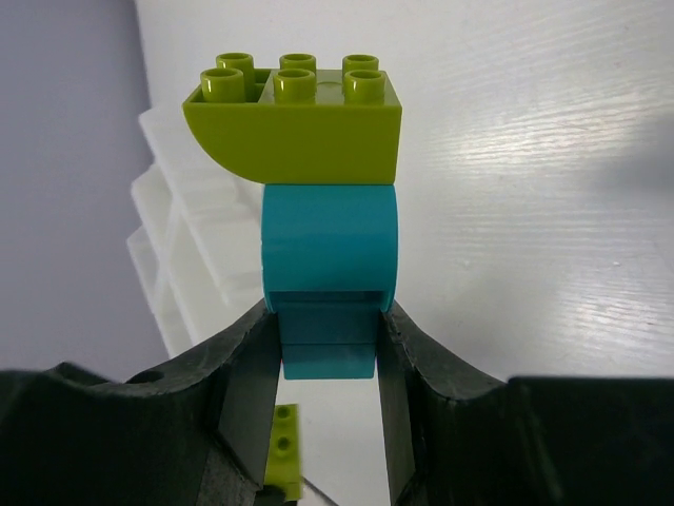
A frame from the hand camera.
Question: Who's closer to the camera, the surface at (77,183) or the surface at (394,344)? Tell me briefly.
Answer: the surface at (394,344)

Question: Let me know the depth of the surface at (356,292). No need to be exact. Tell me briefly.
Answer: The depth is 11 cm.

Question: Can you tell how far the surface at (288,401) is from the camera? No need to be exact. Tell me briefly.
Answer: It's about 49 cm away.

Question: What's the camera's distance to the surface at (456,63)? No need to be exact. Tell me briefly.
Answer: 25 cm from the camera.

